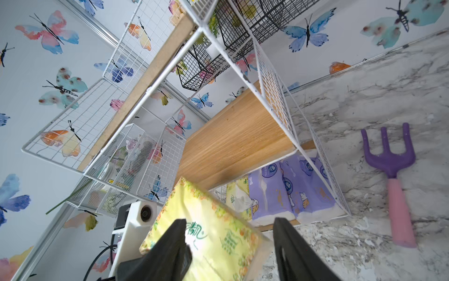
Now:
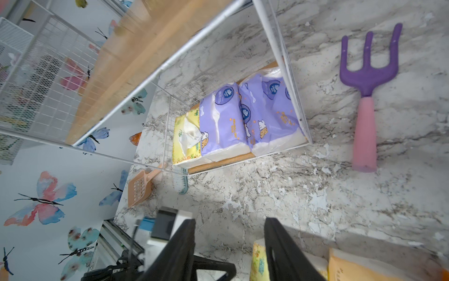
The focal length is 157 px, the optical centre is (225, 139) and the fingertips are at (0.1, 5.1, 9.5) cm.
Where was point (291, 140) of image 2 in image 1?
[332, 212]
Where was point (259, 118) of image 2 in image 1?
[300, 190]
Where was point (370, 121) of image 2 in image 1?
[400, 200]
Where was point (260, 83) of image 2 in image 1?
[298, 162]
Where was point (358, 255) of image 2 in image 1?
out of view
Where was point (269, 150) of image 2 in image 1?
[312, 219]
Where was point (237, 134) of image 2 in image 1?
[283, 203]
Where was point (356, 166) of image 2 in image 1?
[397, 241]
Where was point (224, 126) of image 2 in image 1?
[271, 195]
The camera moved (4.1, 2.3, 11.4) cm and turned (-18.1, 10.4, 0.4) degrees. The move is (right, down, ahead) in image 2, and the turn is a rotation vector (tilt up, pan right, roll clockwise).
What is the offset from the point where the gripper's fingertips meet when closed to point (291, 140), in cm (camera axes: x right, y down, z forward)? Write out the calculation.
Match in image 1: (332, 212)
Lens distortion: small, but non-square pixels can throw off triangulation
Depth by eye ≈ 24.6 cm
Right of the camera = (x - centre x) * depth / focal length = (291 - 225) * 24.6 / 157 = 10.3 cm
Down from the camera = (y - centre y) * depth / focal length = (140 - 139) * 24.6 / 157 = 0.2 cm
From the fingertips = (right, down, depth) - fingertips = (10.3, 0.2, 24.6) - (0.1, 5.1, 9.5) = (10.2, -4.9, 15.1) cm
Between the fingers? no
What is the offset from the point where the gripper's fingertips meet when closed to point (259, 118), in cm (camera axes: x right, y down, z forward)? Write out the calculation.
Match in image 1: (300, 190)
Lens distortion: small, but non-square pixels can throw off triangulation
Depth by eye ≈ 27.4 cm
Right of the camera ≈ 5.9 cm
Down from the camera ≈ -3.5 cm
From the fingertips = (right, down, depth) - fingertips = (5.9, -3.5, 27.4) - (0.1, 5.1, 9.5) = (5.8, -8.6, 17.9) cm
Between the fingers? no
